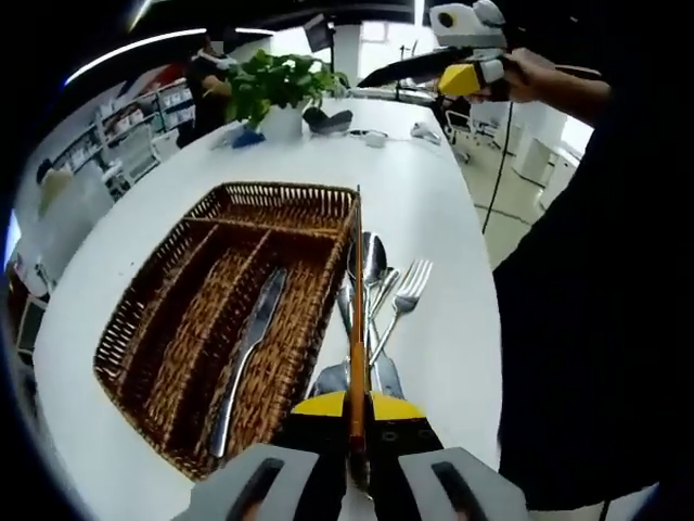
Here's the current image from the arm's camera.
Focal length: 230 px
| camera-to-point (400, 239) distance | 30.6cm. |
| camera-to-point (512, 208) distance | 178.9cm. |
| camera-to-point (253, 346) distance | 19.5cm. |
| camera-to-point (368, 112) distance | 91.4cm. |
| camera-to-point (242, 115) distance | 45.1cm. |
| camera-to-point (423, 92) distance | 214.5cm. |
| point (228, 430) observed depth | 14.5cm. |
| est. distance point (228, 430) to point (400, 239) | 30.1cm. |
